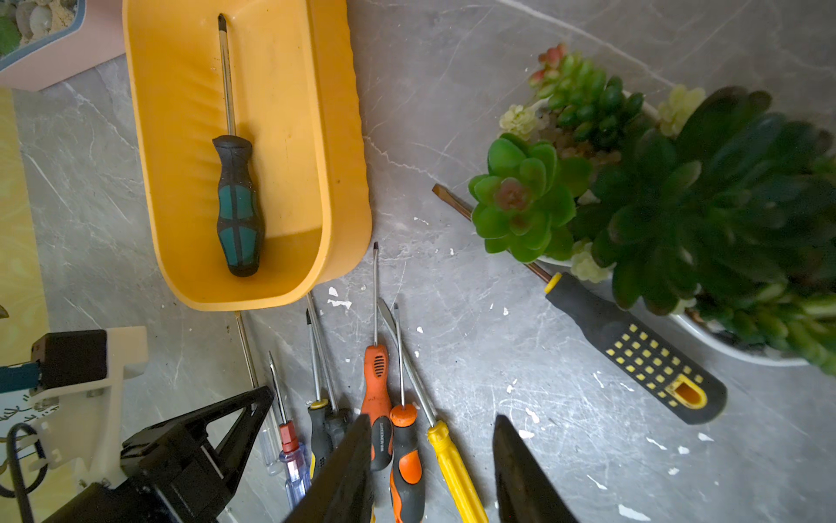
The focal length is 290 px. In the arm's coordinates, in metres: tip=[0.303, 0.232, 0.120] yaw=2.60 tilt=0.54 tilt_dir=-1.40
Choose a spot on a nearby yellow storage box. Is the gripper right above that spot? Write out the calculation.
Nearby yellow storage box: pixel (336, 149)
Going straight down, the gripper lands at: (484, 329)
Offset right in the image ≈ -0.083 m
Offset up in the image ≈ 0.109 m
Image right, in the arm's axes = (cos(yaw), sin(yaw)) = (cos(2.60), sin(2.60)) = (-0.857, 0.516)
Image up, in the arm's axes = (-sin(yaw), cos(yaw)) = (-0.516, -0.857)
Move = offset right × image right + offset up × image up = -0.083 × (-0.857, 0.516) + 0.109 × (-0.516, -0.857) = (0.015, -0.136) m
Target = tip + move = (0.303, 0.232) + (0.015, -0.136) = (0.318, 0.096) m
Distance to move = √(0.015² + (-0.136)²) = 0.137 m
Lined up (within 0.02 m)? 0.137 ≥ 0.02, so no
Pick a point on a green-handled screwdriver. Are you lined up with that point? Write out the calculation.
Green-handled screwdriver: pixel (237, 204)
Going straight down, the gripper lands at: (484, 329)
Offset right in the image ≈ -0.200 m
Offset up in the image ≈ 0.085 m
Image right, in the arm's axes = (cos(yaw), sin(yaw)) = (cos(2.60), sin(2.60)) = (-0.857, 0.516)
Image up, in the arm's axes = (-sin(yaw), cos(yaw)) = (-0.516, -0.857)
Move = offset right × image right + offset up × image up = -0.200 × (-0.857, 0.516) + 0.085 × (-0.516, -0.857) = (0.128, -0.176) m
Target = tip + move = (0.303, 0.232) + (0.128, -0.176) = (0.431, 0.056) m
Distance to move = √(0.128² + (-0.176)²) = 0.218 m
Lined up (within 0.02 m)? 0.218 ≥ 0.02, so no
